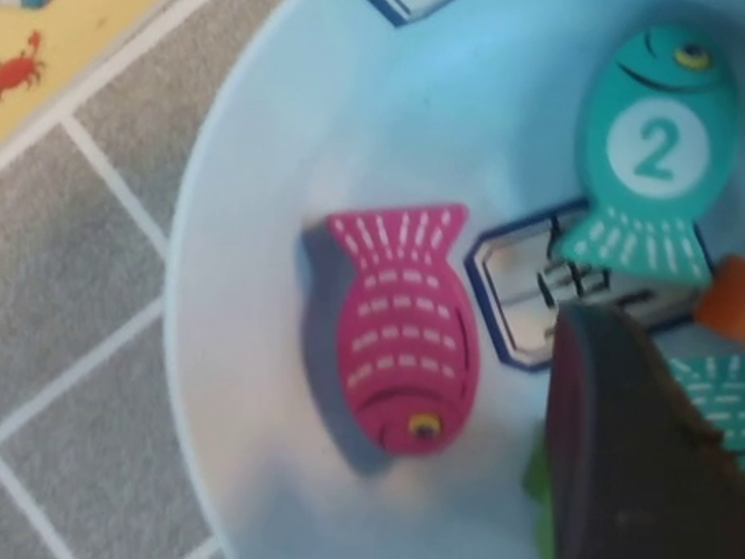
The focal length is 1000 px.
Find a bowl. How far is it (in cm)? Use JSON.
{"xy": [422, 76], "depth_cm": 17.4}
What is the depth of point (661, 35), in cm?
15.9
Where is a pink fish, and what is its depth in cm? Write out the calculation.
Pixel: (407, 360)
Edge pixels: (398, 209), (414, 455)
Span in pixels = √((414 - 398)² + (455 - 209)²) = 247 px
True span ≈ 3.9 cm
Depth = focal length × true span / span in pixels = 1000 × 3.9 / 247 = 15.8 cm
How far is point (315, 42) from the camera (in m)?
0.145
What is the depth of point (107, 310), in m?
0.184
